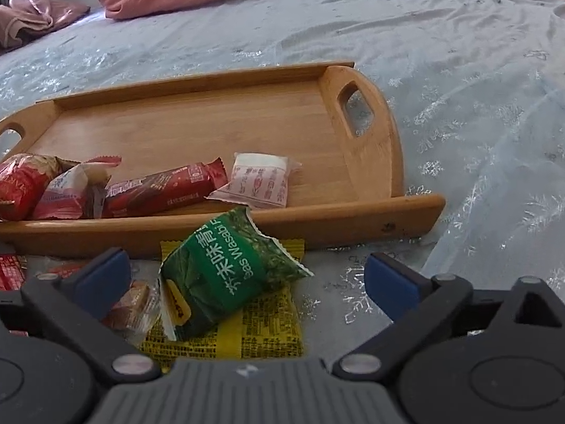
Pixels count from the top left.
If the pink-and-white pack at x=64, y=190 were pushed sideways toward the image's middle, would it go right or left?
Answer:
right
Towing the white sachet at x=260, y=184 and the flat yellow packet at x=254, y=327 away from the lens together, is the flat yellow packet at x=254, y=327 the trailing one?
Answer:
yes
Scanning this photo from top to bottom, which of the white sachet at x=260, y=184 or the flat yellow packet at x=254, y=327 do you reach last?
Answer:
the flat yellow packet
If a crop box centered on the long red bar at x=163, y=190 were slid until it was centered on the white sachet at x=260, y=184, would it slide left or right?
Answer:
right
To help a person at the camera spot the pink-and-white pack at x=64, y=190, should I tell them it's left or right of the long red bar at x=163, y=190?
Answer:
left
